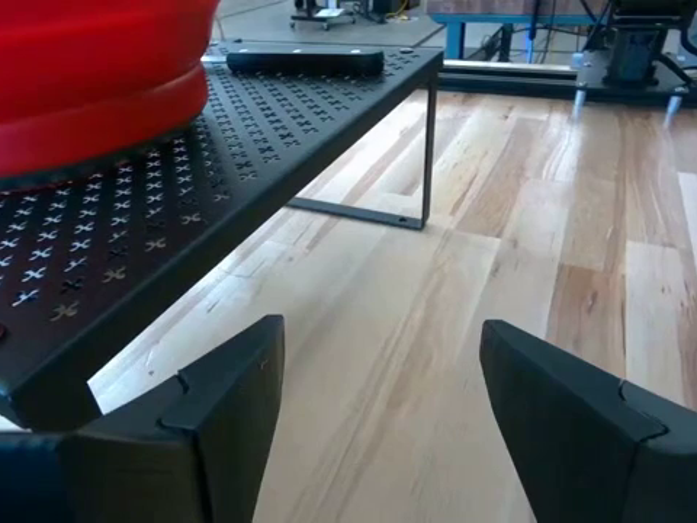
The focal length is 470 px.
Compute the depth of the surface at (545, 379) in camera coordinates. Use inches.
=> approximately 3.1 in
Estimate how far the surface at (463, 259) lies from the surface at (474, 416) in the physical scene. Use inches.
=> approximately 5.6 in
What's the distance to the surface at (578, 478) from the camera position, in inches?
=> approximately 2.8 in
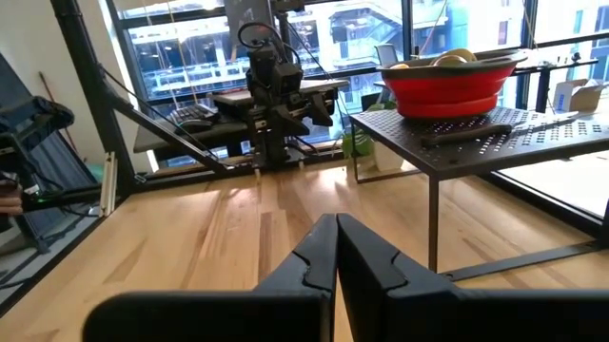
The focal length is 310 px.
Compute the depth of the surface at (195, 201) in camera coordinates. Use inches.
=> approximately 25.3 in
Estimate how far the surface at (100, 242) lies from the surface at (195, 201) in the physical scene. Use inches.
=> approximately 7.1 in
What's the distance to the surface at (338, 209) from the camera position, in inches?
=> approximately 20.9 in
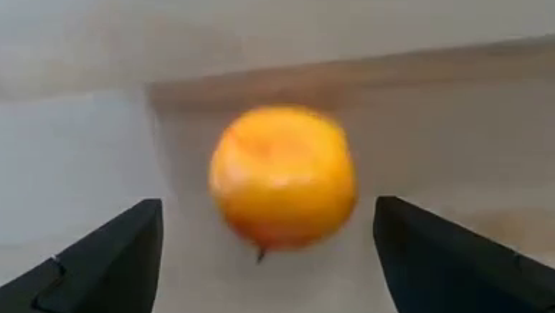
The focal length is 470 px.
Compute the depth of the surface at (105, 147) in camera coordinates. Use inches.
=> approximately 4.6 in
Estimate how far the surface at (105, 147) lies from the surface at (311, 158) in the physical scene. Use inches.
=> approximately 2.2 in
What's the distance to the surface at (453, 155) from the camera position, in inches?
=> approximately 4.5 in
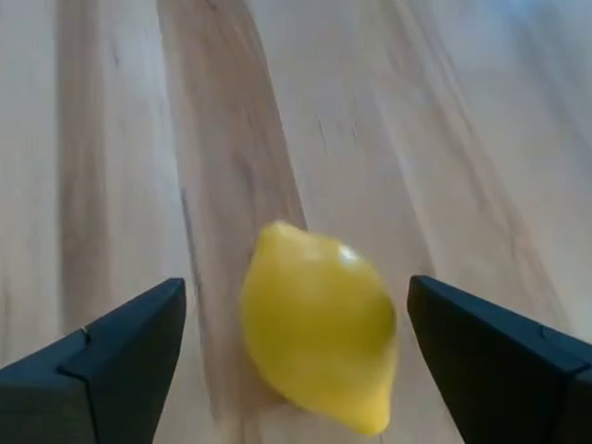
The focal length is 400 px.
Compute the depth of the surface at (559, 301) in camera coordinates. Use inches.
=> approximately 6.2 in
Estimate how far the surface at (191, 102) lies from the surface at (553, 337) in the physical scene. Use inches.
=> approximately 5.7 in
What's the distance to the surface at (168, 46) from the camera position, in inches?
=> approximately 6.9 in
